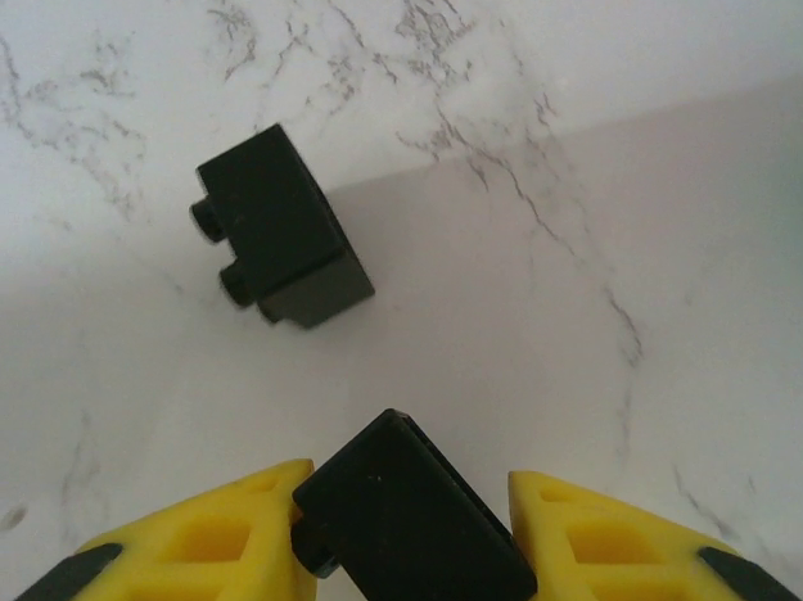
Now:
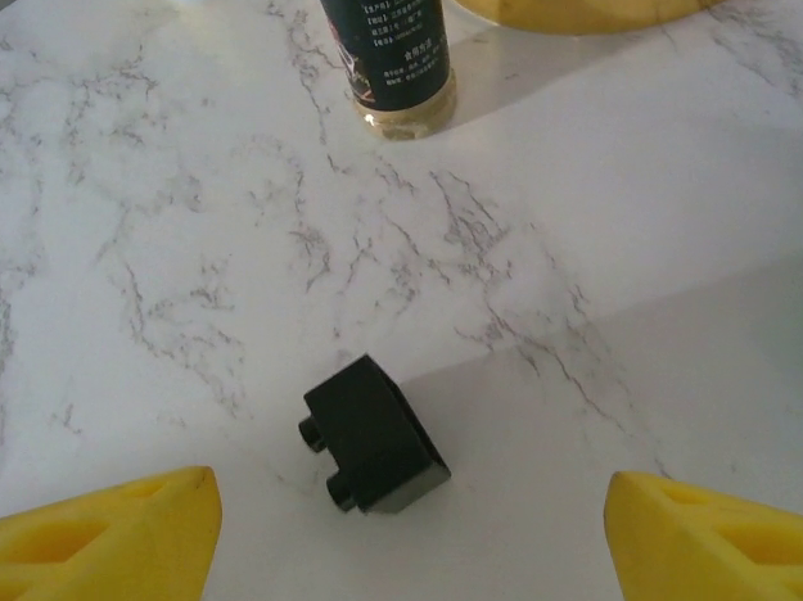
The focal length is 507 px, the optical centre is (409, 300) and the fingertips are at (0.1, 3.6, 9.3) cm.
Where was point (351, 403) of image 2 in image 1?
[254, 179]
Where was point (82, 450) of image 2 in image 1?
out of view
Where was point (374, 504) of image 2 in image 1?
[273, 296]
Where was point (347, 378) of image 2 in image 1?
[251, 149]
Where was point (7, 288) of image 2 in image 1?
out of view
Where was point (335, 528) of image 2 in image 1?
[240, 340]
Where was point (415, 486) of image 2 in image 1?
[326, 287]
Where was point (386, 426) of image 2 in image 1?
[293, 207]
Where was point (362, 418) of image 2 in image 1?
[266, 196]
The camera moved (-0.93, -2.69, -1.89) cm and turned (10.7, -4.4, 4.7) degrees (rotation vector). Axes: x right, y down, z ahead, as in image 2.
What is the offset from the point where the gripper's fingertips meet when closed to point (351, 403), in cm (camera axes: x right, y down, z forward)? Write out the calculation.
In image 1: (254, 179)
Lens distortion: small
Corrected for the turn = (254, 179) rotated by (-10.7, 4.4, -4.7) degrees = (294, 288)
Shift in y = 288 − 403 = -115 px
Pixels from centre = 288 − 300 = -12 px
Depth = (focal length × move down − pixels from centre × move ahead) / shift = (507 × (-2.69) − (-12) × (-1.89)) / (-115) = (-1363.83 − 22.68) / (-115) = -1386.51 / (-115) = 12.1 cm
Right of the camera = (x − centre x) × depth / focal length = (351 − 409) × 12.1 / 507 = -1.4 cm
Down from the camera = (y − centre y) × depth / focal length = (403 − 300) × 12.1 / 507 = 2.5 cm
Offset = (right, down, depth) − fingertips = (-1.4, 2.5, 12.1) − (0.1, 3.6, 9.3) = (-1.5, -1.1, 2.8) cm
Would the fingertips close on that exact spot? no
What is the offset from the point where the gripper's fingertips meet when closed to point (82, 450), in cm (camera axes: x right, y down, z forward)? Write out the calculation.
In image 1: out of view, so can't triangulate
Estimated depth ≈ 16.6 cm
Right of the camera = (x − centre x) × depth / focal length = (82 − 409) × 16.6 / 507 = -10.7 cm
Down from the camera = (y − centre y) × depth / focal length = (450 − 300) × 16.6 / 507 = 4.9 cm
Offset = (right, down, depth) − fingertips = (-10.7, 4.9, 16.6) − (0.1, 3.6, 9.3) = (-10.8, 1.3, 7.3) cm
Would the fingertips close on that exact spot? no
